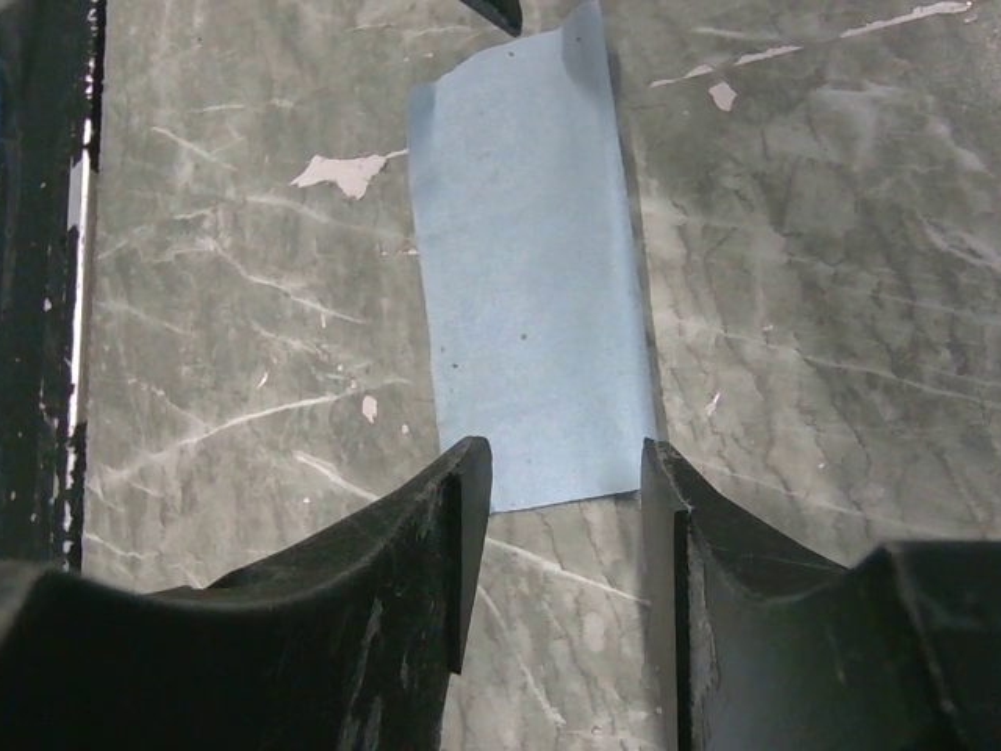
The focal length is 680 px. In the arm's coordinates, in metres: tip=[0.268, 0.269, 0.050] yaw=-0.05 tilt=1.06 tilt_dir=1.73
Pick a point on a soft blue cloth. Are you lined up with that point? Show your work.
Soft blue cloth: pixel (516, 172)
Where the gripper would land if lowered vertically: (620, 461)
Error right in the image: about -0.031 m
Error up in the image: about 0.088 m
Image right, in the arm's axes = (cos(yaw), sin(yaw)) = (cos(-0.05), sin(-0.05)) = (0.999, -0.050)
Image up, in the arm's axes = (-sin(yaw), cos(yaw)) = (0.050, 0.999)
Move = error right * image right + error up * image up = -0.031 * (0.999, -0.050) + 0.088 * (0.050, 0.999) = (-0.027, 0.089) m
New position = tip + move = (0.268, 0.269) + (-0.027, 0.089) = (0.241, 0.358) m
Distance to move = sqrt((-0.027)^2 + 0.089^2) = 0.093 m
Lined up (within 0.02 m)? 0.093 >= 0.02, so no
